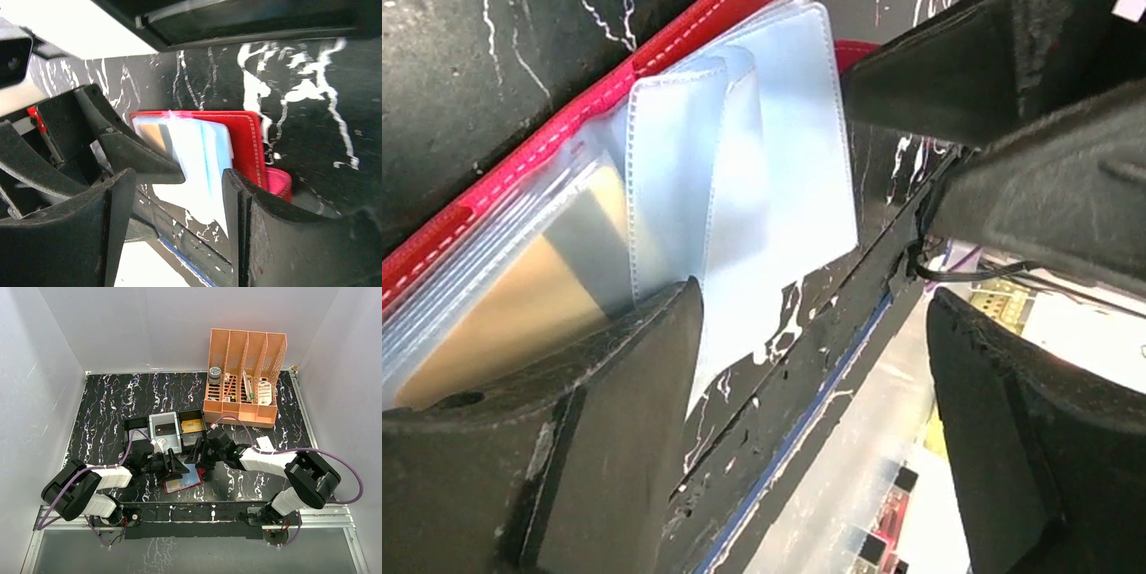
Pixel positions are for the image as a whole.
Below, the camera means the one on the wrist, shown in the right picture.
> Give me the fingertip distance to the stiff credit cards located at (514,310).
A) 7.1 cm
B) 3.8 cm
A) 7.1 cm
